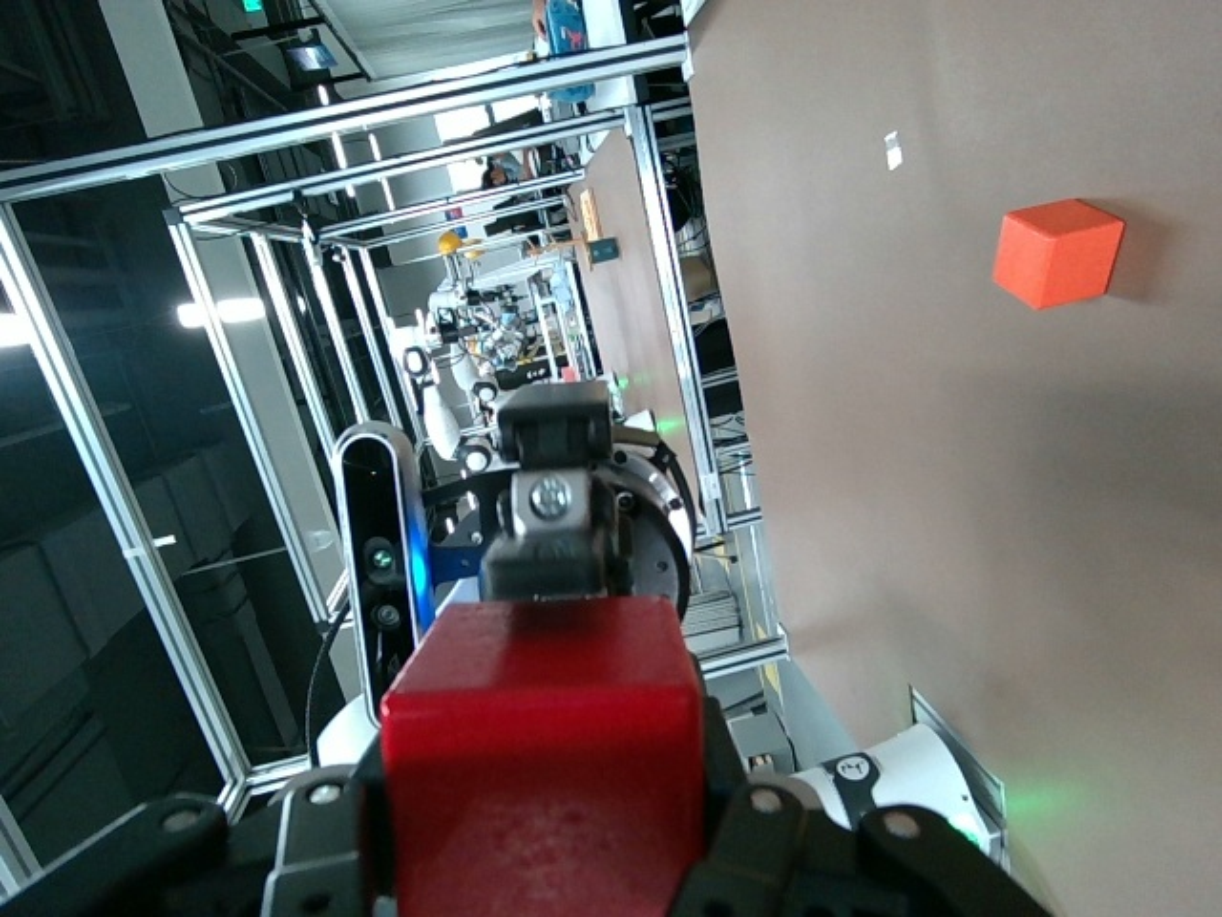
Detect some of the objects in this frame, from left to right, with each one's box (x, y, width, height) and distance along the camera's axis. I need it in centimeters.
aluminum frame: [0, 204, 250, 577], 118.5 cm
aluminum frame: [0, 34, 689, 169], 121.8 cm
aluminum frame: [218, 755, 93, 68], 151.0 cm
aluminum frame: [626, 107, 101, 426], 180.7 cm
aluminum frame: [699, 630, 91, 48], 156.3 cm

